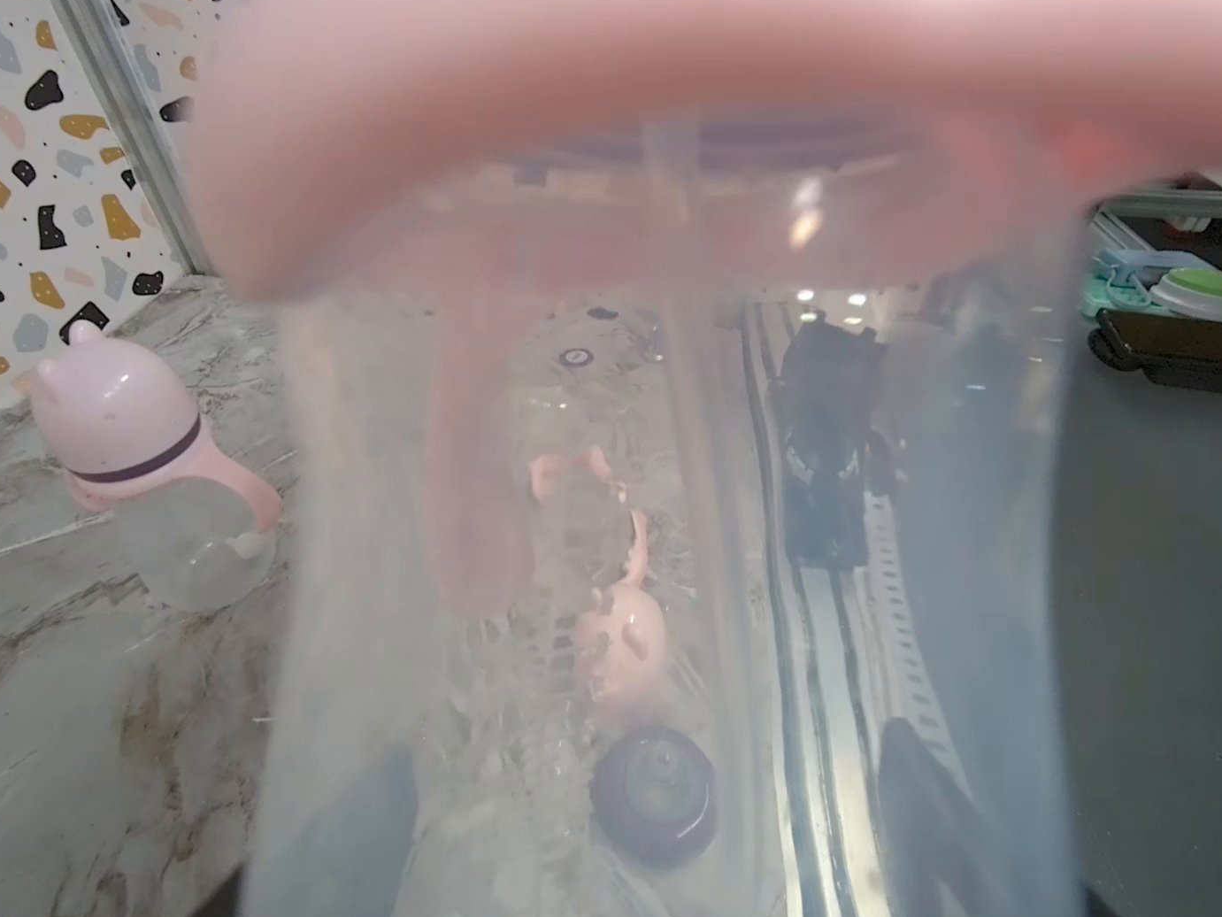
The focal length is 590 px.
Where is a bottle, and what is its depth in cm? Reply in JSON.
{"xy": [122, 425], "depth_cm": 31.8}
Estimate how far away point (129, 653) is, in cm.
39.2
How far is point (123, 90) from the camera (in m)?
0.665
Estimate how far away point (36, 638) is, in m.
0.397
